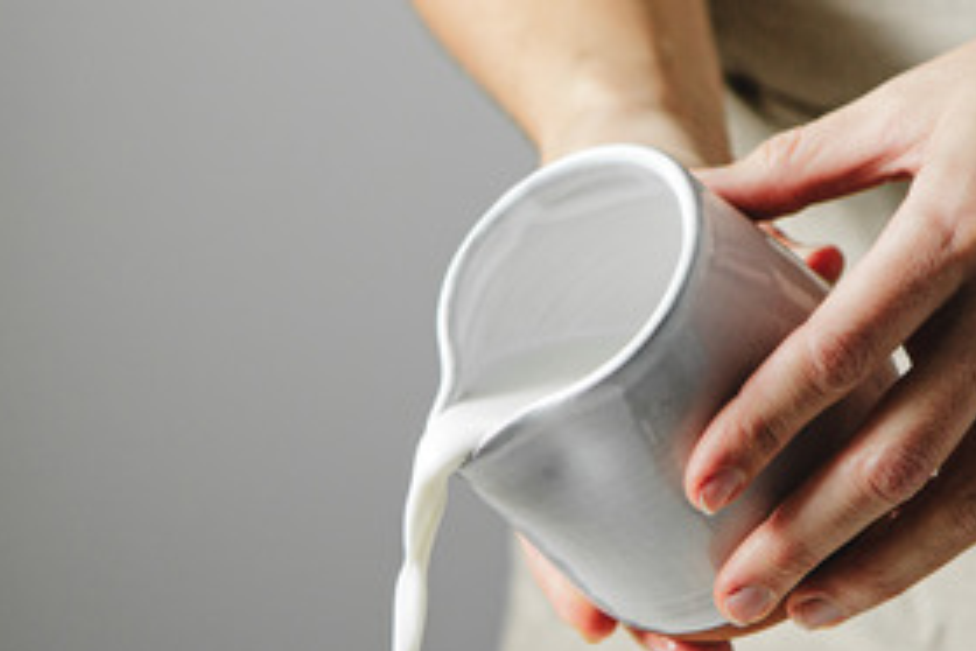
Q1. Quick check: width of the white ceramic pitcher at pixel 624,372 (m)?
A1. 0.114

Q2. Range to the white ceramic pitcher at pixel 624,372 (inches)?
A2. 34.4

